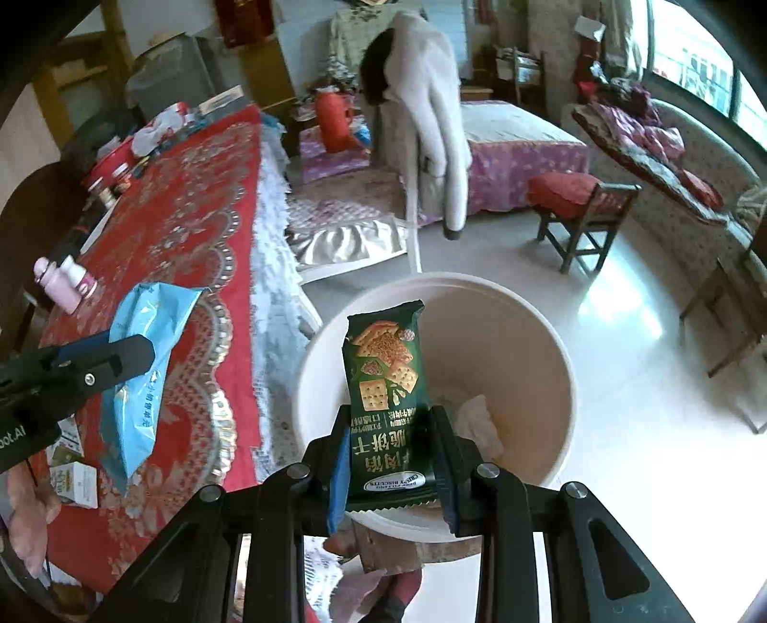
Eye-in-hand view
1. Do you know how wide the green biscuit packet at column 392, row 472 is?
3.0 cm
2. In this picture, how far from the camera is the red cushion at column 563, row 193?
91.6 cm
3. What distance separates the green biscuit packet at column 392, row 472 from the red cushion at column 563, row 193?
125.5 cm
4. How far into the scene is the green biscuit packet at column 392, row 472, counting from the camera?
9.9 cm
